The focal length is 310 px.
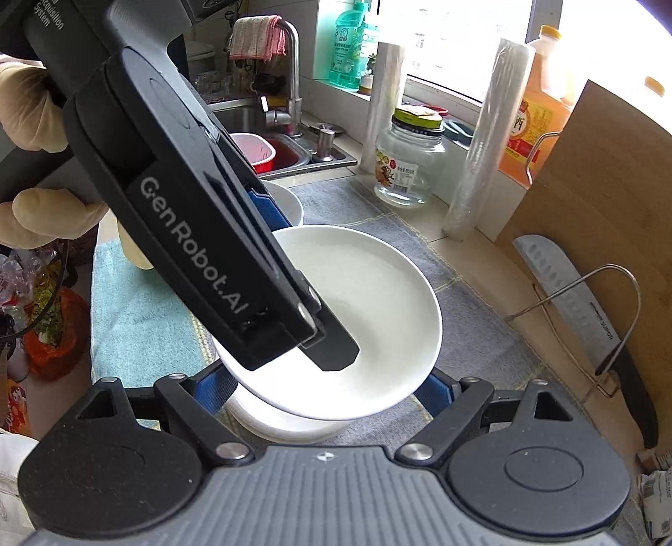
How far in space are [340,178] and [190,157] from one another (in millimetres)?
492

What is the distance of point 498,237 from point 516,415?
32.2 centimetres

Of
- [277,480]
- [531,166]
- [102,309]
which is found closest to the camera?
[277,480]

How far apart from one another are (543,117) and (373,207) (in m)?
0.29

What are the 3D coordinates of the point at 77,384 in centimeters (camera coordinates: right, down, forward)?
(-103.8, 40.9, 96.4)

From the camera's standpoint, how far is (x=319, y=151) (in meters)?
0.57

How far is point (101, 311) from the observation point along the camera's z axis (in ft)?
0.94

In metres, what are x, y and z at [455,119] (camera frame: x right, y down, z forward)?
(0.262, -0.336, 0.515)

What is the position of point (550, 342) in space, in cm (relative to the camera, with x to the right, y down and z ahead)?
(27.4, 6.6, 30.1)

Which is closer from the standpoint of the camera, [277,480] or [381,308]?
[277,480]

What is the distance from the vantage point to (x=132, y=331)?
0.901 feet

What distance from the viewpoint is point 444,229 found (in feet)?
1.42

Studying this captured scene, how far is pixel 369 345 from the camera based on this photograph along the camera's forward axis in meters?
0.15

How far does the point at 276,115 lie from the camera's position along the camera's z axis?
61.5 cm

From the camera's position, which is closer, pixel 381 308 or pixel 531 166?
pixel 381 308

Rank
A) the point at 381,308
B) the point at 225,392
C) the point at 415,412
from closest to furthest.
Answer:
the point at 225,392
the point at 381,308
the point at 415,412

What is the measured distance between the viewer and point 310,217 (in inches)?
16.78

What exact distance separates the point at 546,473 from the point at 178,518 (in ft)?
0.21

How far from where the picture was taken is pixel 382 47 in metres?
0.38

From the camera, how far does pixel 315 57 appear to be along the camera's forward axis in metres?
0.67

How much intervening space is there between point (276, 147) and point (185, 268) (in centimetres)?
64.8

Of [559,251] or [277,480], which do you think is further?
[559,251]

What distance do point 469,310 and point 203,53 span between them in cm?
144.0
